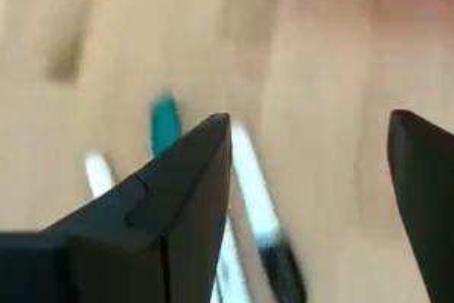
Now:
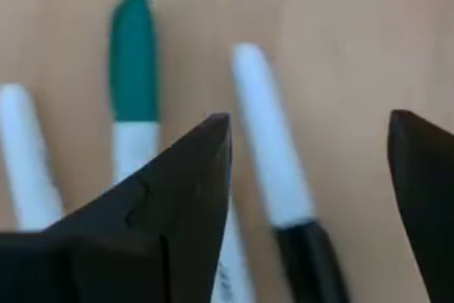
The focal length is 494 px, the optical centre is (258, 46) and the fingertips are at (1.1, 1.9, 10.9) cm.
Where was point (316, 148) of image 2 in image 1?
[282, 193]
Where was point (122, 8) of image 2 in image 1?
[157, 102]
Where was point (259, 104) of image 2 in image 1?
[245, 163]
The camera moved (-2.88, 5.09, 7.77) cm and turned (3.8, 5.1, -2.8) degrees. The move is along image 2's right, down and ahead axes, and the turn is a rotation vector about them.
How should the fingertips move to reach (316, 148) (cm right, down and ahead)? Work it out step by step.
In image 1: (282, 193)
Lens distortion: small
Without the rotation = (282, 193) rotated by (-3.8, -5.1, 2.8) degrees = (230, 229)
Disparity in x = 230 - 316 = -86 px
Pixels from centre = 230 - 258 = -28 px
Depth = (focal length · move right - pixels from centre · move ahead) / disparity = (494 · (-2.88) - (-28) · 7.77) / (-86) = (-1422.72 - (-217.56)) / (-86) = -1205.16 / (-86) = 14.0 cm
Right of the camera = (x - centre x) · depth / focal length = (316 - 258) · 14.0 / 494 = 1.6 cm
Down from the camera = (y - centre y) · depth / focal length = (148 - 46) · 14.0 / 494 = 2.9 cm
From the fingertips = (right, down, depth) - fingertips = (1.6, 2.9, 14.0) - (1.1, 1.9, 10.9) = (0.5, 1.0, 3.1) cm
Is that point where the fingertips would close? no
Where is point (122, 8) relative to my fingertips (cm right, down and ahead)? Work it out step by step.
In image 1: (157, 102)
Lens distortion: small
Without the rotation = (157, 102) rotated by (-3.8, -5.1, 2.8) degrees = (105, 131)
Disparity in y = 131 - 8 = 123 px
Pixels from centre = 131 - 46 = 85 px
Depth = (focal length · move down - pixels from centre · move ahead) / disparity = (494 · 5.09 - 85 · 7.77) / 123 = (2514.46 - 660.45) / 123 = 1854.01 / 123 = 15.1 cm
Right of the camera = (x - centre x) · depth / focal length = (122 - 258) · 15.1 / 494 = -4.2 cm
Down from the camera = (y - centre y) · depth / focal length = (8 - 46) · 15.1 / 494 = -1.2 cm
From the fingertips = (right, down, depth) - fingertips = (-4.2, -1.2, 15.1) - (1.1, 1.9, 10.9) = (-5.3, -3.1, 4.2) cm
Is that point where the fingertips would close? no
